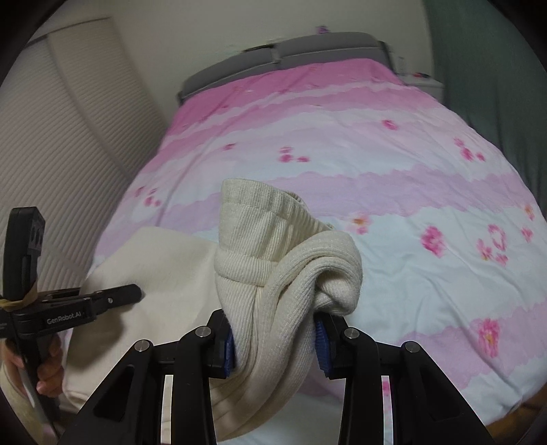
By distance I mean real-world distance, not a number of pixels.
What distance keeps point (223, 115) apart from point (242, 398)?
1229 mm

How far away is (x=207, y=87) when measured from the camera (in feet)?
4.492

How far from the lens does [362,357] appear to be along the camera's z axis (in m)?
0.062

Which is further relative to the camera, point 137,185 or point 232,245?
point 137,185

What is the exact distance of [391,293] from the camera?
1.029 ft

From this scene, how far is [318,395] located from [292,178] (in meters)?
0.468

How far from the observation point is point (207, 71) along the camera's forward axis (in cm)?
134.4

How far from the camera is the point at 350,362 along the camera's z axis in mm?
65

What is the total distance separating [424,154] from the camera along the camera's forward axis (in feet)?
1.437

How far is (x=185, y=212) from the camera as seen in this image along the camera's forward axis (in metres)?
0.601

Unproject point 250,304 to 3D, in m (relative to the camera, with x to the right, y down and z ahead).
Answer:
(-0.012, 0.032, 0.093)

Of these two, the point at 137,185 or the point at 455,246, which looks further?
the point at 137,185

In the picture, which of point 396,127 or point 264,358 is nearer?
point 264,358

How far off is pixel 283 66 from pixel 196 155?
1.157 meters

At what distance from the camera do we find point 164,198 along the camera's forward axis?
0.671 meters

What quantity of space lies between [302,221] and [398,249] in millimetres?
331

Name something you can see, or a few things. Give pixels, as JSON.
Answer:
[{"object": "ribbed white wall panel", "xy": [68, 137]}, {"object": "grey headboard", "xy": [291, 51]}, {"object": "pants", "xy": [153, 273]}]

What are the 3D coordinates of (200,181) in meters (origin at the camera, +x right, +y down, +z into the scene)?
(-0.247, -0.176, 0.644)
